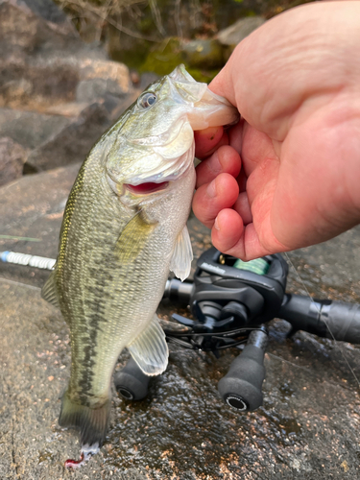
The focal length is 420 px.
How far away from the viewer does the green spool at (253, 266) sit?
~303 mm

